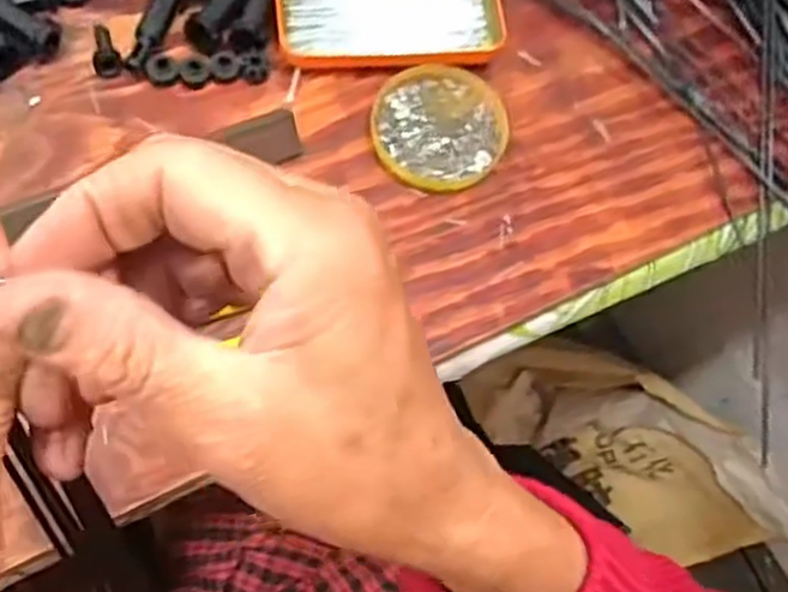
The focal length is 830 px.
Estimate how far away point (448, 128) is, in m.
0.510
